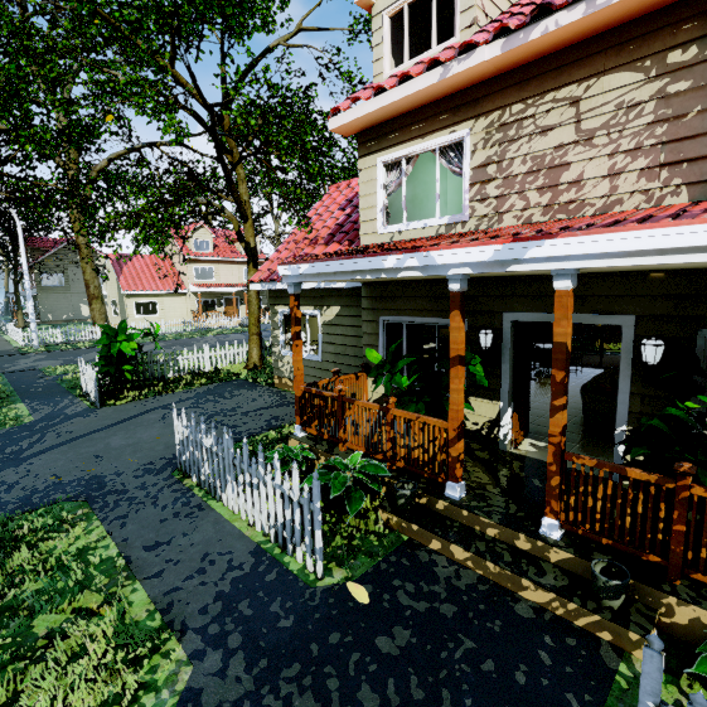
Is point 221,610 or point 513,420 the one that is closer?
point 221,610

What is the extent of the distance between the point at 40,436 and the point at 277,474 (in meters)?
7.62

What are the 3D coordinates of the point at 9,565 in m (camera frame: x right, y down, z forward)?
(-4.05, 2.49, 4.88)

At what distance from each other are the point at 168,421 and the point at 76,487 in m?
3.18

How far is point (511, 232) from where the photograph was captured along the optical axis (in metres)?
4.82

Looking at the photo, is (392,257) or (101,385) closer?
(392,257)

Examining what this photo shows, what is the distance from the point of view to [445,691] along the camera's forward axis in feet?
10.4

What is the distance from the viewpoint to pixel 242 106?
9.98 meters

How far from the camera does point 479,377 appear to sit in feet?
18.0

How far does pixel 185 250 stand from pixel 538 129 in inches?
1435

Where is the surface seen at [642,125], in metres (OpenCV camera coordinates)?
(3.44, -2.72, 4.69)

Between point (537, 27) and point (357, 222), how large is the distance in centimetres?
639

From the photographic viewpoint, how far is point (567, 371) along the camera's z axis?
3.99 meters

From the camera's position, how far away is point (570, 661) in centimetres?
332

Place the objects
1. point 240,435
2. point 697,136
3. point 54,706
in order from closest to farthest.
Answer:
1. point 54,706
2. point 697,136
3. point 240,435

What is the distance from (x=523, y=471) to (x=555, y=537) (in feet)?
5.22

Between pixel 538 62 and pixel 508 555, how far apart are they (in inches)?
248

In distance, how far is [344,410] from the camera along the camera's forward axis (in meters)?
6.54

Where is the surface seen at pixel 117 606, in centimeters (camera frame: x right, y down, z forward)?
(-240, 258, 420)

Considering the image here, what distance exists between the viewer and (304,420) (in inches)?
291

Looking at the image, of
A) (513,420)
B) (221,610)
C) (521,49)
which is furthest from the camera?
(513,420)

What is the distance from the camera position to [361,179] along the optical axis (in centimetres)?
801

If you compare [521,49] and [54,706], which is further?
[521,49]
